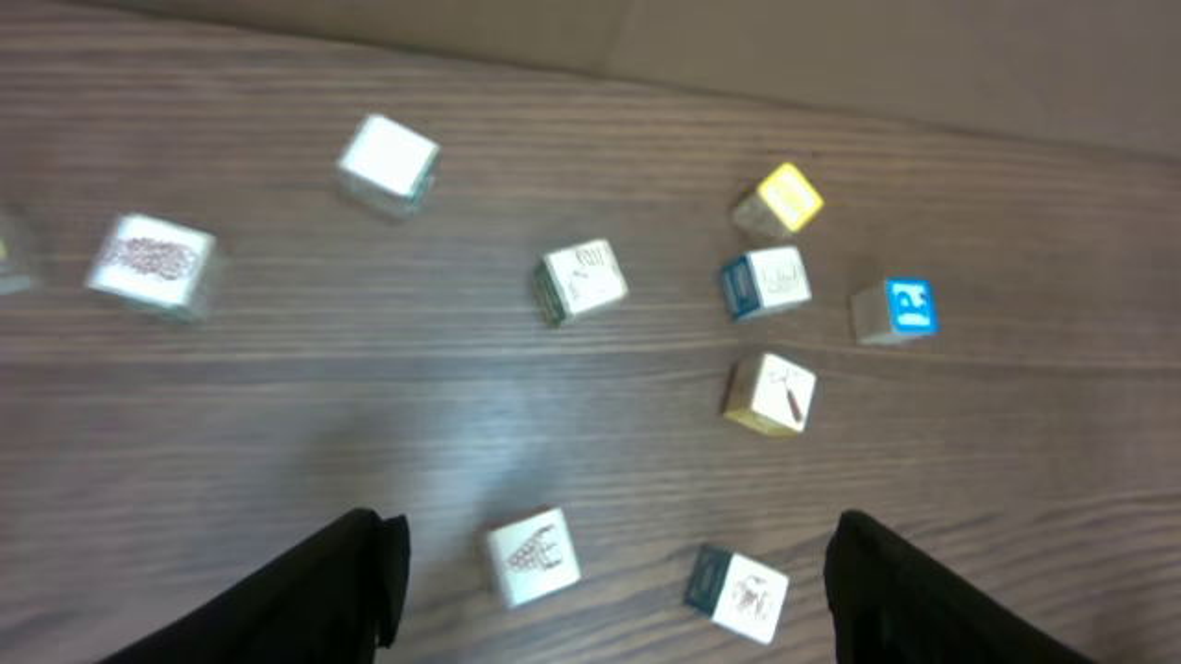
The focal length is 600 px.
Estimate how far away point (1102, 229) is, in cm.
44.5
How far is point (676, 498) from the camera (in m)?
0.30
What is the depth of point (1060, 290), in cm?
41.6
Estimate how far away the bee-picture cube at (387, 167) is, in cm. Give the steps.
Actual size ~ 4.0 cm
Endpoints: (369, 205), (407, 129)
Apparent size = sqrt((407 - 369)**2 + (205 - 129)**2) = 85 px
Distance from the camera = focal length * actual size / apparent size = 600 * 4.0 / 85 = 28.2 cm
